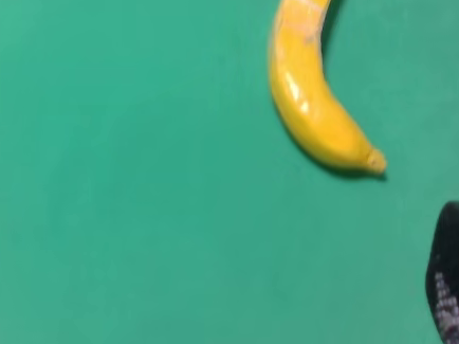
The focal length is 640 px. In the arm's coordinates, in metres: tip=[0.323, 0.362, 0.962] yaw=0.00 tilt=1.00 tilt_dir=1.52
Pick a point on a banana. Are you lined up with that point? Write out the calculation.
Banana: at (318, 122)
Spot straight below the gripper: below the picture
Error right in the picture: about 0.118 m
Error up in the picture: about 0.160 m
Picture right, in the arm's axes = (cos(yaw), sin(yaw)) = (cos(0.00), sin(0.00)) = (1.000, 0.000)
Picture up, in the arm's axes = (-sin(yaw), cos(yaw)) = (0.000, 1.000)
Move = error right * picture right + error up * picture up = 0.118 * (1.000, 0.000) + 0.160 * (0.000, 1.000) = (0.118, 0.160) m
Goal = tip + move = (0.323, 0.362) + (0.118, 0.160) = (0.441, 0.522) m
Distance to move = sqrt(0.118^2 + 0.160^2) = 0.199 m
Lined up (within 0.02 m)? 0.199 >= 0.02, so no
